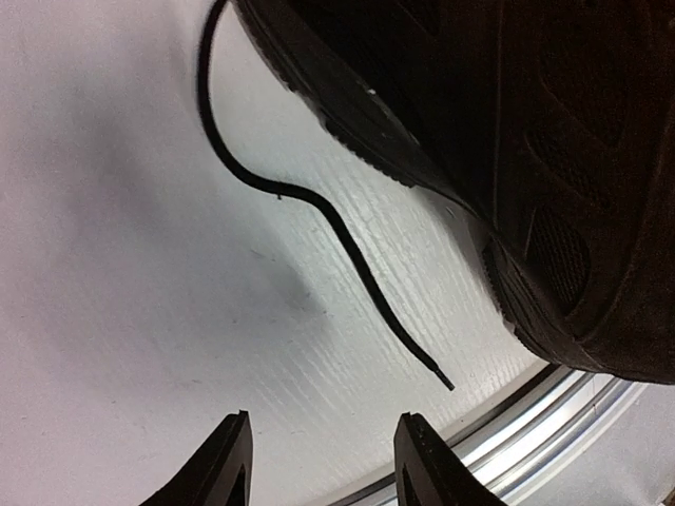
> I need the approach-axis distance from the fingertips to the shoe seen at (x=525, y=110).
1.0 cm along the approach axis.
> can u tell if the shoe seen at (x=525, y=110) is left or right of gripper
Right for the shoe seen at (x=525, y=110).
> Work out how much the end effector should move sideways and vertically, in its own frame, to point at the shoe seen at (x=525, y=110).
Move the gripper 4.2 cm to the right and 8.5 cm up.
